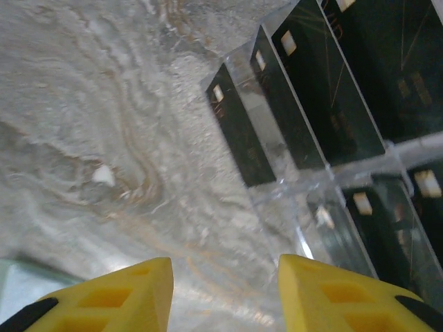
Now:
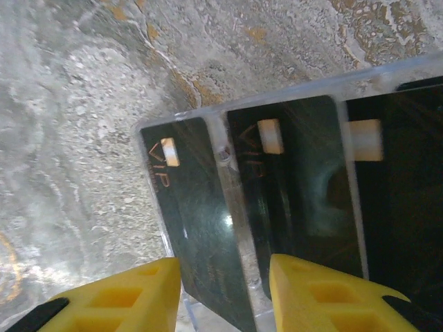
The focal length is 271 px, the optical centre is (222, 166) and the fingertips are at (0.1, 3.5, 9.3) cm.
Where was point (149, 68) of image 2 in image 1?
[209, 60]
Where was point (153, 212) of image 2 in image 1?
[221, 139]
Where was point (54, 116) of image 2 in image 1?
[167, 95]
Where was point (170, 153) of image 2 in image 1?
[218, 93]
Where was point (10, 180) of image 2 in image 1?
[151, 131]
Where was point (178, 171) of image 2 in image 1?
[225, 101]
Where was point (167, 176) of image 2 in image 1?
[221, 109]
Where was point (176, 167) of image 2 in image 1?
[222, 99]
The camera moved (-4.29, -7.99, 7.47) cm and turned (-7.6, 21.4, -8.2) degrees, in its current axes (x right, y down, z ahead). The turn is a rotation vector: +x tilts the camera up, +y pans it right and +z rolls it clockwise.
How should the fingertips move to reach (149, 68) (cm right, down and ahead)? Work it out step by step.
Match in image 1: (209, 60)
Lens distortion: small
Without the rotation = (209, 60) rotated by (7.6, -21.4, 8.2) degrees = (117, -5)
Shift in y = -5 − 68 = -73 px
Pixels from centre = -5 − 166 = -171 px
Depth = (focal length × move down − pixels from centre × move ahead) / shift = (271 × (-7.99) − (-171) × 7.47) / (-73) = (-2165.29 − (-1277.37)) / (-73) = -887.92 / (-73) = 12.2 cm
Right of the camera = (x − centre x) × depth / focal length = (149 − 222) × 12.2 / 271 = -3.3 cm
Down from the camera = (y − centre y) × depth / focal length = (68 − 166) × 12.2 / 271 = -4.4 cm
From the fingertips = (right, down, depth) − fingertips = (-3.3, -4.4, 12.2) − (0.1, 3.5, 9.3) = (-3.4, -7.9, 2.9) cm
Is that point where the fingertips would close? no
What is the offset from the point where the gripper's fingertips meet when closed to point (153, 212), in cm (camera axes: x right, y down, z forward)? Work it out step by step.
Match in image 1: (221, 139)
Lens distortion: small
Without the rotation = (221, 139) rotated by (7.6, -21.4, 8.2) degrees = (121, 91)
Shift in y = 91 − 212 = -121 px
Pixels from centre = 91 − 166 = -75 px
Depth = (focal length × move down − pixels from centre × move ahead) / shift = (271 × (-7.99) − (-75) × 7.47) / (-121) = (-2165.29 − (-560.25)) / (-121) = -1605.04 / (-121) = 13.3 cm
Right of the camera = (x − centre x) × depth / focal length = (153 − 222) × 13.3 / 271 = -3.4 cm
Down from the camera = (y − centre y) × depth / focal length = (212 − 166) × 13.3 / 271 = 2.3 cm
From the fingertips = (right, down, depth) − fingertips = (-3.4, 2.3, 13.3) − (0.1, 3.5, 9.3) = (-3.5, -1.2, 4.0) cm
Is that point where the fingertips would close? no
